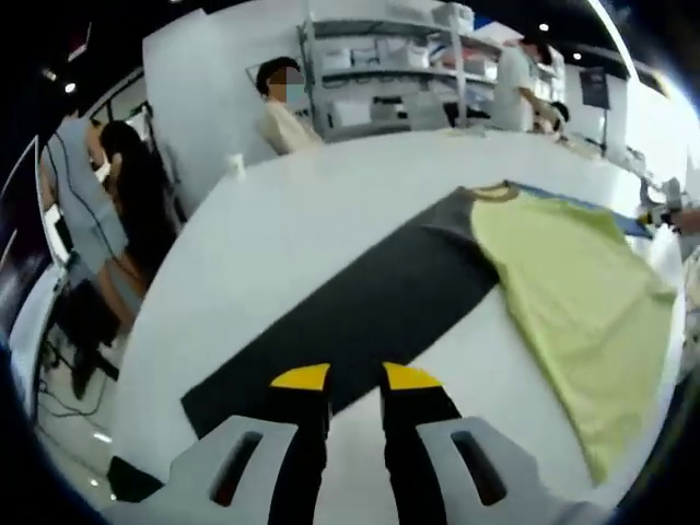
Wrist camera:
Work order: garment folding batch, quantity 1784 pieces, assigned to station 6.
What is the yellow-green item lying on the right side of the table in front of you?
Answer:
A piece of fabric clothing
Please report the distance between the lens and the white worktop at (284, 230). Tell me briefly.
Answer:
Looks like 34.3 centimeters.
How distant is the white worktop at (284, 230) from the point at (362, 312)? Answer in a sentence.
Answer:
I get 20.4 centimeters.
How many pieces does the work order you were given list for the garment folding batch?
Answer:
The work order lists 1784 pieces.
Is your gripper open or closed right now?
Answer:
Your gripper is open, with a gap between its two yellow-tipped fingers.
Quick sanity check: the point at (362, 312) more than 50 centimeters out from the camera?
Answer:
No
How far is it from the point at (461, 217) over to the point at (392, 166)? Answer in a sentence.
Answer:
It's about 28.6 centimeters.
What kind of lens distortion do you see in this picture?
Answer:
Strong fisheye distortion
